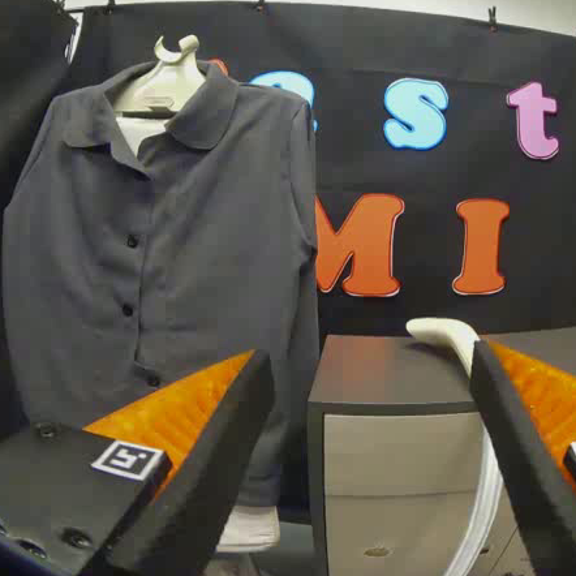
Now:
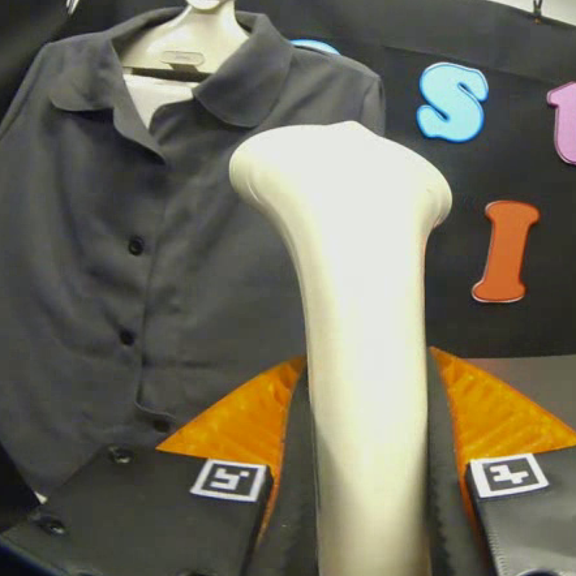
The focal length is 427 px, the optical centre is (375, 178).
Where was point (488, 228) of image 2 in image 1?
[460, 226]
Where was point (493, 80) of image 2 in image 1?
[452, 89]
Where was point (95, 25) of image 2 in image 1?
[92, 74]
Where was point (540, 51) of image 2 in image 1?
[498, 57]
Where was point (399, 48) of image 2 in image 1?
[362, 70]
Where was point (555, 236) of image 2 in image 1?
[528, 228]
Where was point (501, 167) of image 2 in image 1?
[467, 168]
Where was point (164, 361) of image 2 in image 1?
[155, 327]
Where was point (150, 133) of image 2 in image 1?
[138, 159]
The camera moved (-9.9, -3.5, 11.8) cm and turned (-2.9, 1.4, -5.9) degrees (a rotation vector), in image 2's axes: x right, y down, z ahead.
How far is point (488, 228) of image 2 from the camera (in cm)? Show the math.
Match in image 1: (460, 226)
Lens distortion: too large to triangulate
Depth ~ 112.1 cm
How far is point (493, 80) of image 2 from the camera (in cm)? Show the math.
Match in image 1: (452, 89)
Lens distortion: too large to triangulate
Depth ~ 122.6 cm
